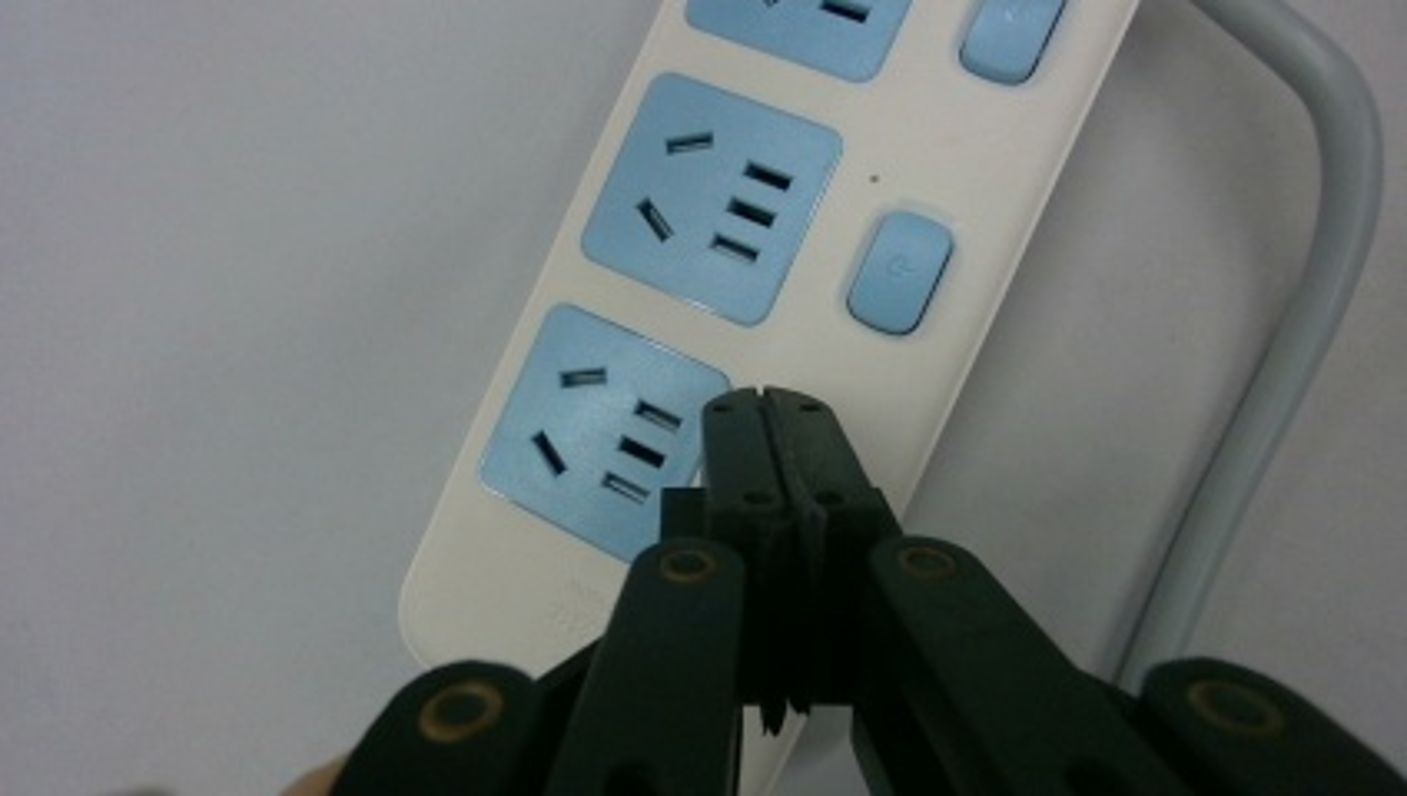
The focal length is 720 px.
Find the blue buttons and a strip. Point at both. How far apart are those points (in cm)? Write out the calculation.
Blue buttons: pixel (900, 270), depth ≈ 10.9 cm
Strip: pixel (735, 207), depth ≈ 11.6 cm
Gap across the image ≈ 2.7 cm
Depth gap = 11.6 - 10.9 = 0.7 cm
Straight-line distance = √(gap across the image² + depth gap²) = √(2.7² + 0.7²) = 2.8 cm
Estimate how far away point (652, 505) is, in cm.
11.5
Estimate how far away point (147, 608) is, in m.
0.166
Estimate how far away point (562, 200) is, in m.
0.154
